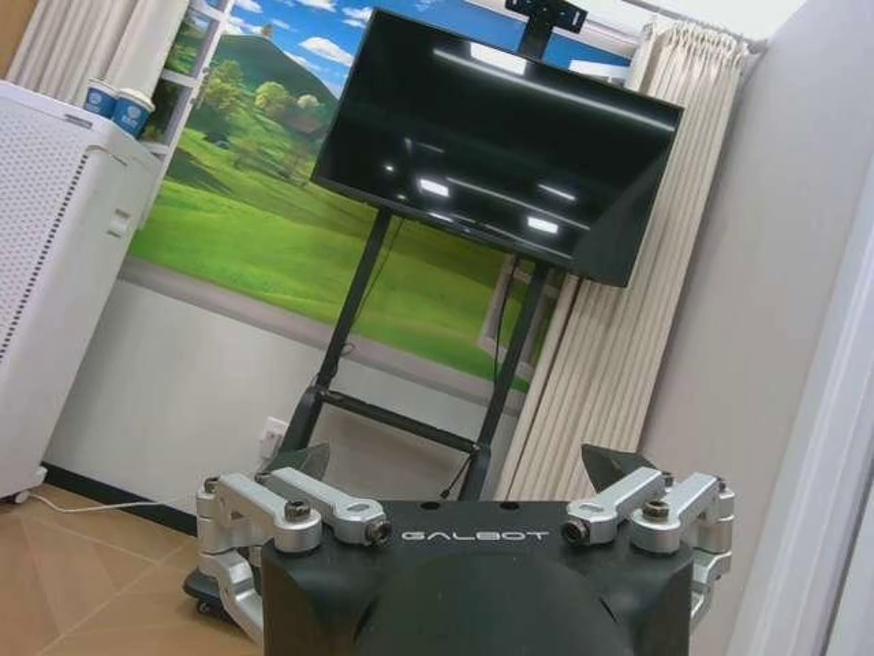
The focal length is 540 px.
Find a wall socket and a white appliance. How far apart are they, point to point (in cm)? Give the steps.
Wall socket: pixel (265, 444), depth ≈ 169.7 cm
White appliance: pixel (77, 178), depth ≈ 128.9 cm
Difference across the image ≈ 80.6 cm
Depth difference = 169.7 - 128.9 = 40.8 cm
Total distance = sqrt(difference across the image^2 + depth difference^2) = sqrt(80.6^2 + 40.8^2) = 90.3 cm
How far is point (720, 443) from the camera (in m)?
1.292
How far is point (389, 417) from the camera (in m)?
1.477
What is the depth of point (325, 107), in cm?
181.2
